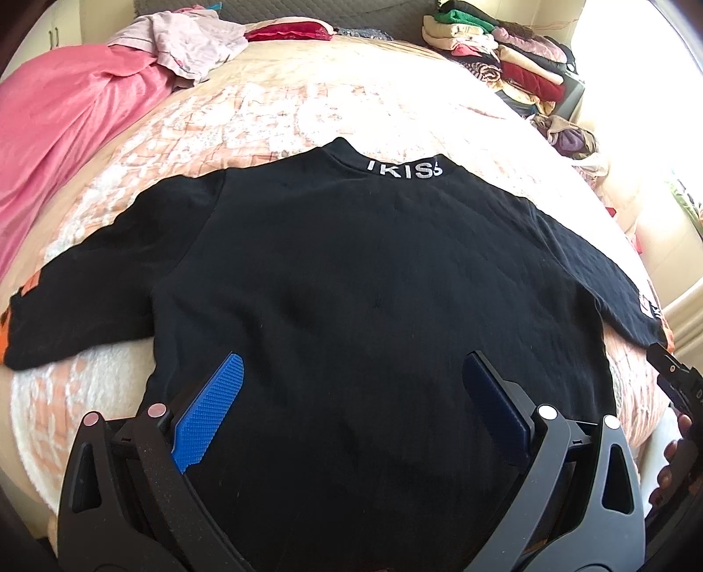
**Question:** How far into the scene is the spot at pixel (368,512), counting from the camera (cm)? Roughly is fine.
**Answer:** 11 cm.

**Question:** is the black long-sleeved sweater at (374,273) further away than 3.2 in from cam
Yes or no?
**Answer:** Yes.

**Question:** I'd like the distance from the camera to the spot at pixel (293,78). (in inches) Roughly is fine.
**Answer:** 20 in.

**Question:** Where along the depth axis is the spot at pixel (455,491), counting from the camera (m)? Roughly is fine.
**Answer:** 0.12 m.

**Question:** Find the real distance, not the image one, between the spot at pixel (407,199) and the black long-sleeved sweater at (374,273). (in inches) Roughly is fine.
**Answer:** 4 in.

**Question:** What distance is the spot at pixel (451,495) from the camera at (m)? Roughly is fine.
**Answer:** 0.12 m.

